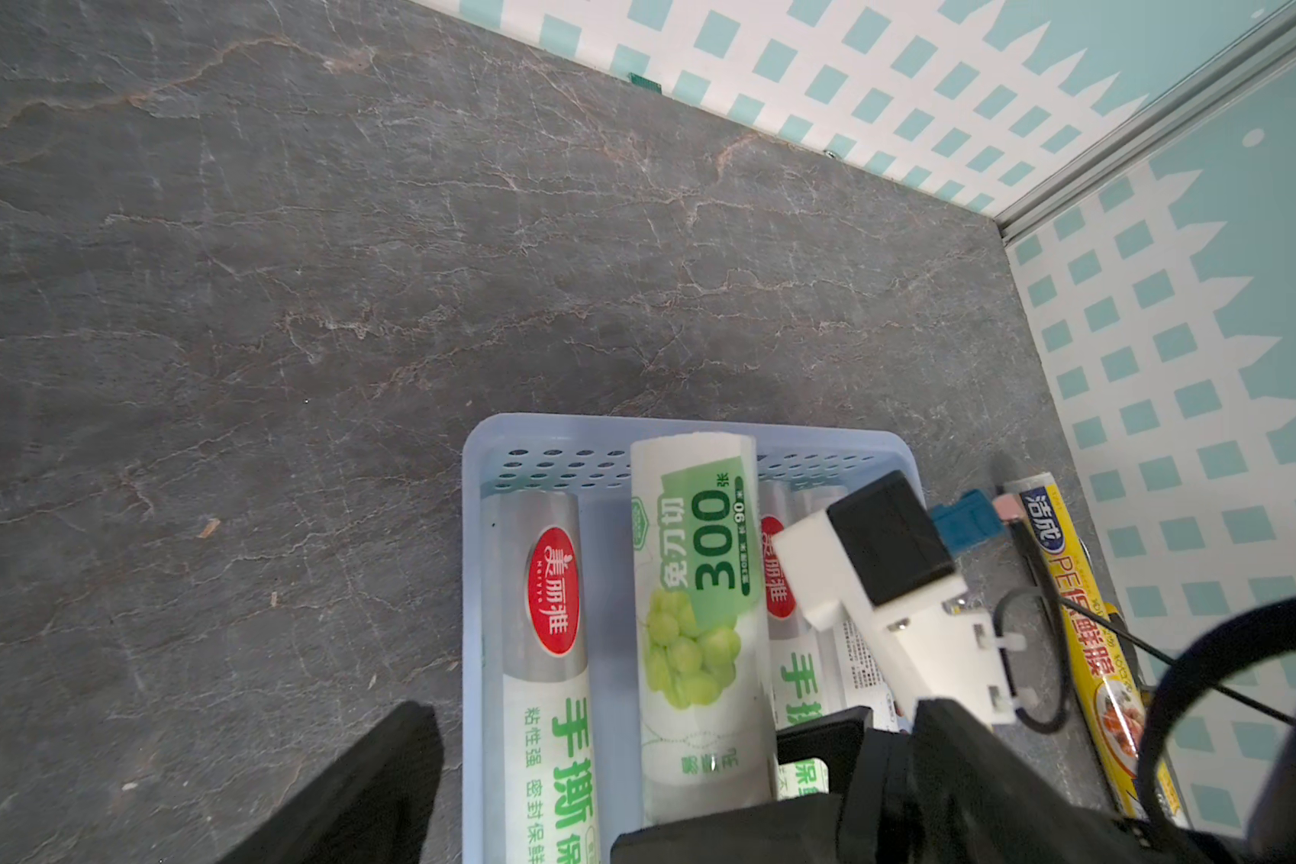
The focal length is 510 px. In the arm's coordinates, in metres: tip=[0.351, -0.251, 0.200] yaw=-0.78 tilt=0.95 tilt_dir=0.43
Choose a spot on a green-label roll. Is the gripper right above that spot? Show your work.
Green-label roll: at (691, 634)
Spot straight below the gripper: (517, 700)
Offset right in the picture ≈ 0.035 m
Offset up in the picture ≈ 0.020 m
Picture right, in the arm's axes = (cos(yaw), sin(yaw)) = (cos(-0.78), sin(-0.78)) = (0.711, -0.703)
Picture up, in the arm's axes = (-sin(yaw), cos(yaw)) = (0.703, 0.711)
Move = offset right × picture right + offset up × picture up = 0.035 × (0.711, -0.703) + 0.020 × (0.703, 0.711) = (0.039, -0.010) m
Target = tip + move = (0.351, -0.251) + (0.039, -0.010) = (0.390, -0.261) m
Distance to move = √(0.039² + (-0.010)²) = 0.040 m
Lined up (within 0.02 m)? 0.040 ≥ 0.02, so no
